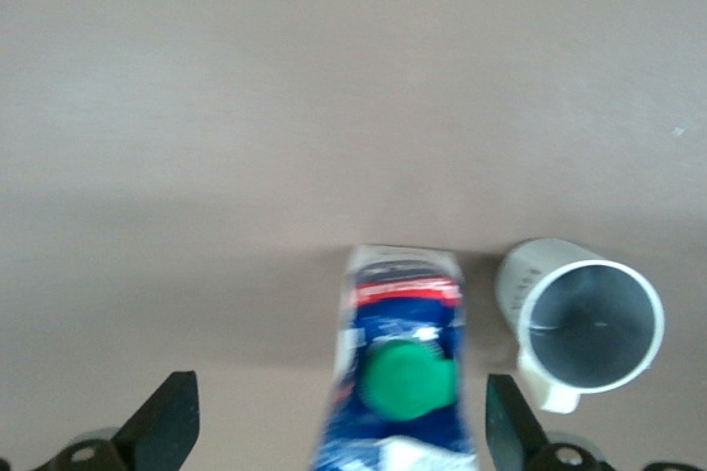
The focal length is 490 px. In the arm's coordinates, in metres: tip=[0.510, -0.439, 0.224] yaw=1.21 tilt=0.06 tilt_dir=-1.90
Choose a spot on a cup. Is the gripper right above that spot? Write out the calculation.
Cup: at (583, 313)
Spot straight below the gripper: (353, 357)
Gap right in the image ≈ 0.157 m
Gap up in the image ≈ -0.034 m (measured parallel to the ground, though from here the point appears above the landing spot)
Image right, in the arm's axes = (cos(yaw), sin(yaw)) = (cos(1.21), sin(1.21)) = (0.353, 0.936)
Image up, in the arm's axes = (-sin(yaw), cos(yaw)) = (-0.936, 0.353)
Move = gap right * image right + gap up * image up = 0.157 * (0.353, 0.936) + (-0.034) * (-0.936, 0.353) = (0.087, 0.135) m
Goal = tip + move = (0.510, -0.439) + (0.087, 0.135) = (0.597, -0.304) m
Length of the move = sqrt(0.087^2 + 0.135^2) = 0.161 m
Lined up (within 0.02 m)? 0.161 >= 0.02, so no
